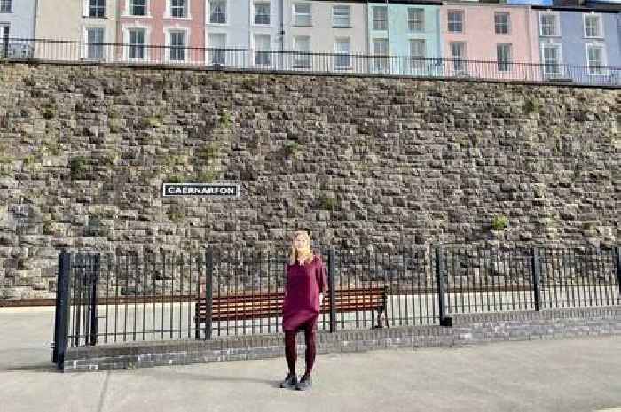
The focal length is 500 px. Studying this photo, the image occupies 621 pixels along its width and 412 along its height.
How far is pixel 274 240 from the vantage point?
17.3m

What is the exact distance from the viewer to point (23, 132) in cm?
1698

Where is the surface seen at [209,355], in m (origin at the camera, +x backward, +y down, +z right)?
(-7.20, 2.15, -1.45)

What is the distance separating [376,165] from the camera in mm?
18766

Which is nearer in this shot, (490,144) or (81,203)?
(81,203)

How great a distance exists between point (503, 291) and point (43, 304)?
14673 millimetres

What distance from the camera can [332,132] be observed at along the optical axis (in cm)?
1898

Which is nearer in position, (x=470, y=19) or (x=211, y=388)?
(x=211, y=388)

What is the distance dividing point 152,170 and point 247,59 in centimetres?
1266

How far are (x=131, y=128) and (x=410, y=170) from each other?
1026cm

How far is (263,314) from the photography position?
8.41m

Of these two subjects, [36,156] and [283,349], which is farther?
[36,156]

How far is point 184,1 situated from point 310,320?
29.1 meters

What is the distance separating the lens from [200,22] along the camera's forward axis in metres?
30.0

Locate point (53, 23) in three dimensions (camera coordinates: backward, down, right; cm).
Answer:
(-2712, -990, -1391)

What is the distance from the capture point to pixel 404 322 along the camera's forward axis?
10727 millimetres

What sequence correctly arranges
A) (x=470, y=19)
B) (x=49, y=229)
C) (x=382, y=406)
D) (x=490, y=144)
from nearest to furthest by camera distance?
1. (x=382, y=406)
2. (x=49, y=229)
3. (x=490, y=144)
4. (x=470, y=19)

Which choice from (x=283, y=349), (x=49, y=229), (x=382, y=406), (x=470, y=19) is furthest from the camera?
(x=470, y=19)

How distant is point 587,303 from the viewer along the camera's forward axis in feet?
42.4

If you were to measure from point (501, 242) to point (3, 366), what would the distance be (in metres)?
16.1

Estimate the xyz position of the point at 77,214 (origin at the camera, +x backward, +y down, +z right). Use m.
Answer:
(-16.44, 0.29, -7.64)

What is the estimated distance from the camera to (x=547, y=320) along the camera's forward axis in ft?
29.6

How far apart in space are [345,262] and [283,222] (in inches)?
101
